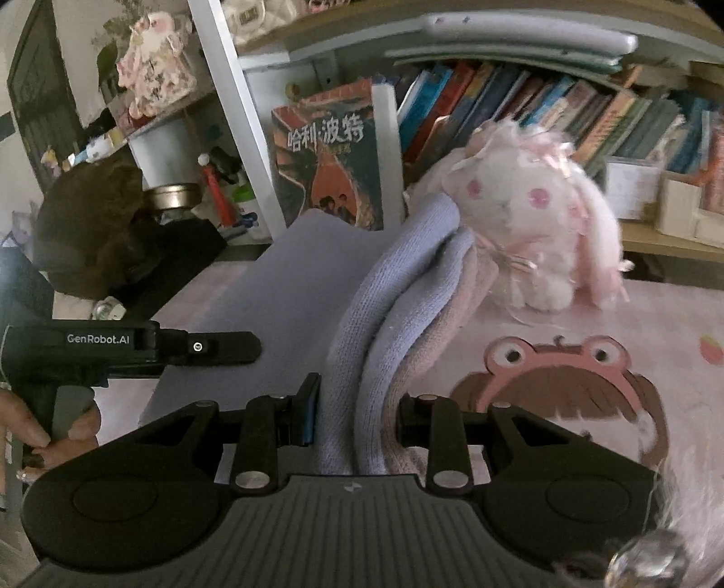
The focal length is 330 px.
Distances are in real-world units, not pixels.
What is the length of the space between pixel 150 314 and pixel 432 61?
0.554 metres

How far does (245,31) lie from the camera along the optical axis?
310 millimetres

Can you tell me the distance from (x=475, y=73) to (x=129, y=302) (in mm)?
595

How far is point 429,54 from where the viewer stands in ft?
0.970

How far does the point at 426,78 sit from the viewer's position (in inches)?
13.43

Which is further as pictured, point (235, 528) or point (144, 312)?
point (144, 312)

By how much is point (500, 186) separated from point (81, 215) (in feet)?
2.066

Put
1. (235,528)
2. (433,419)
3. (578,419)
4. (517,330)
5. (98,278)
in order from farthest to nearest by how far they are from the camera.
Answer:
(98,278) → (517,330) → (578,419) → (433,419) → (235,528)

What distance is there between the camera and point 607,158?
0.286 metres

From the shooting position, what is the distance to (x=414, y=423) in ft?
0.287

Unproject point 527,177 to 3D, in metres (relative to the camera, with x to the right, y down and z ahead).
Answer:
(0.148, -0.102, 0.239)

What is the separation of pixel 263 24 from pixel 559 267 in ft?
1.409

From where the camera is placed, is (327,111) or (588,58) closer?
(588,58)

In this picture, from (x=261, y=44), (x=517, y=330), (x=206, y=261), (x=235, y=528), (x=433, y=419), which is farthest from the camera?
(x=206, y=261)

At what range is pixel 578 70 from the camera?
0.224 m

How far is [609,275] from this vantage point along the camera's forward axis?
239 millimetres

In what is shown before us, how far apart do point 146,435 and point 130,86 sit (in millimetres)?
584

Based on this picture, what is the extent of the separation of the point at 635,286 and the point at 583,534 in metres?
0.375

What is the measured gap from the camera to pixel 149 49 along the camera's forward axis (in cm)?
34.3

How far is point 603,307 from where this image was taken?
0.872ft

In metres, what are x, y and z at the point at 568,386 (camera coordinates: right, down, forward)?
(0.176, 0.069, 0.224)

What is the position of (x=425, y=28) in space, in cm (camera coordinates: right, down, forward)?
(6.9, -24.9, 22.8)

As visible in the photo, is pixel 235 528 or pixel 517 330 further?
pixel 517 330
